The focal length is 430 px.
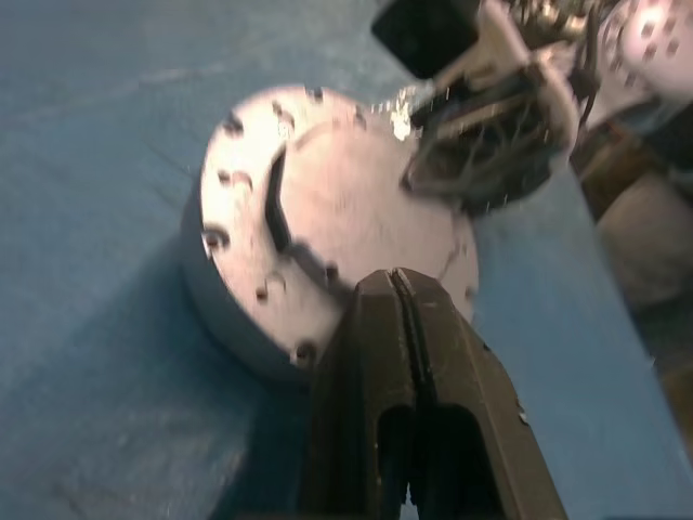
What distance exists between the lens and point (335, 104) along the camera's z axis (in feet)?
0.455

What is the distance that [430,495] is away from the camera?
0.062m

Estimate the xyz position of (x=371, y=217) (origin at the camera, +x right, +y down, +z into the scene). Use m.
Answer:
(0.007, -0.013, 0.122)

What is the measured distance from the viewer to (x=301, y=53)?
0.318 m

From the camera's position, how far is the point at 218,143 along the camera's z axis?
0.109 metres

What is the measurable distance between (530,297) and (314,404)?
19.0 cm

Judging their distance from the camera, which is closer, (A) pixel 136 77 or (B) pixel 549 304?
(A) pixel 136 77

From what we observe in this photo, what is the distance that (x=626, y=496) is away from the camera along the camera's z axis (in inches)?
6.16

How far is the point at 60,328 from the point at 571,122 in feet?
0.549

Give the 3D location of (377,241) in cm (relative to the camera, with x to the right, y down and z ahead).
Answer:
(0.8, -0.6, 11.9)

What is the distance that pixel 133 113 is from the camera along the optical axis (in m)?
0.179

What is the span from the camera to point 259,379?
0.391 ft

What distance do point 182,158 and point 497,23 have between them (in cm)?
13.9

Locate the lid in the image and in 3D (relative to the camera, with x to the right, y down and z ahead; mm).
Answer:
(326,207), at (-6, -15, 114)

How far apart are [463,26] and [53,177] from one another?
165 mm

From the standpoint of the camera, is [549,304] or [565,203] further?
[565,203]

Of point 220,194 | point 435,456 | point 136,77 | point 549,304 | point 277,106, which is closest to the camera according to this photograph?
point 435,456

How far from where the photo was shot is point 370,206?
4.90 inches
